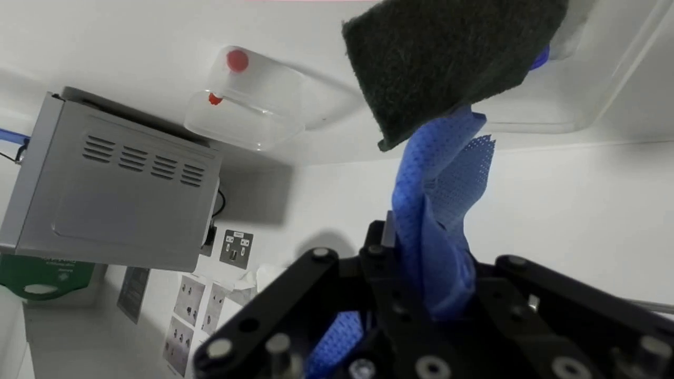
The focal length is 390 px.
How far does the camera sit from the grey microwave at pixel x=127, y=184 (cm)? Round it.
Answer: 66 cm.
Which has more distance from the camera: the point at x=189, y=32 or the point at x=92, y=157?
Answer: The point at x=92, y=157.
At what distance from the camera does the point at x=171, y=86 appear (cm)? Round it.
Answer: 49 cm.
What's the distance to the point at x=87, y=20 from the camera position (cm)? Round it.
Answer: 36 cm.
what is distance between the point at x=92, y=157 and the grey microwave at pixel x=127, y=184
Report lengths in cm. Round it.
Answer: 7 cm.
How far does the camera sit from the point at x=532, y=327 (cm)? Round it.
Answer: 9 cm.
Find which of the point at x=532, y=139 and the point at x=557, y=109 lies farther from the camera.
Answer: The point at x=532, y=139.
